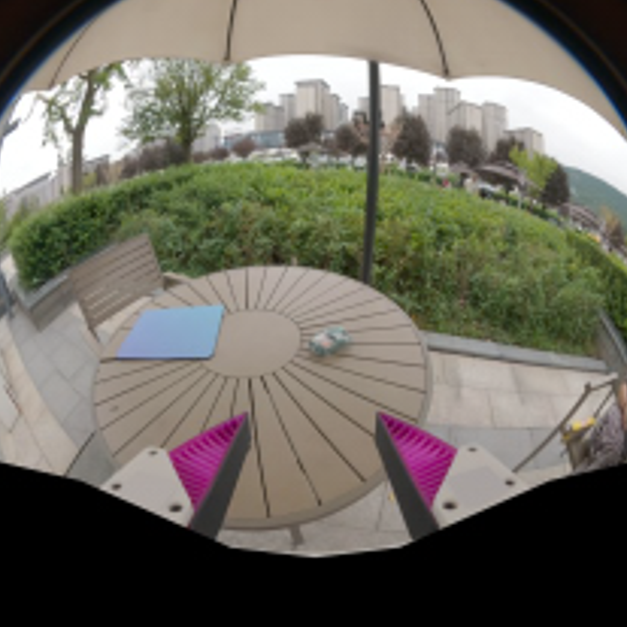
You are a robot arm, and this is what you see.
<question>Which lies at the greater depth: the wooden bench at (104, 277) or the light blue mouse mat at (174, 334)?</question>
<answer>The wooden bench</answer>
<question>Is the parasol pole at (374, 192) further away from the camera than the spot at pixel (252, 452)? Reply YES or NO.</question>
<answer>YES</answer>
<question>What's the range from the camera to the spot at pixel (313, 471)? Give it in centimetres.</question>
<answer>34.3 centimetres</answer>
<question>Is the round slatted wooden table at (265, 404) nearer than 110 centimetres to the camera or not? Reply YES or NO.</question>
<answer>YES</answer>
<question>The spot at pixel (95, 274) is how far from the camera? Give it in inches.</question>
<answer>34.0 inches</answer>
